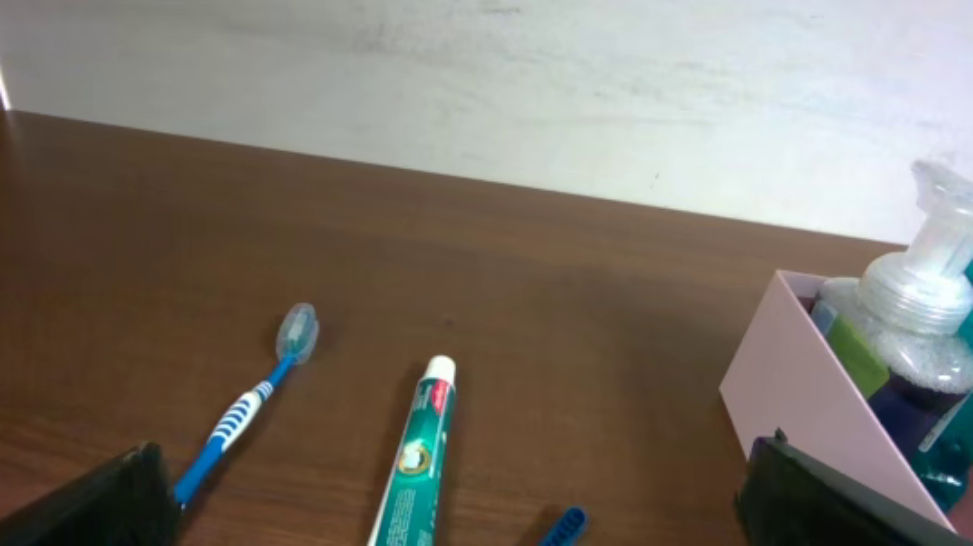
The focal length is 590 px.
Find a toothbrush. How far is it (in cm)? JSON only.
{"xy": [302, 327], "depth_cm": 35.2}
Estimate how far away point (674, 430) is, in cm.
34.4
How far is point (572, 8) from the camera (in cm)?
53.3
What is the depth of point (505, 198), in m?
0.596
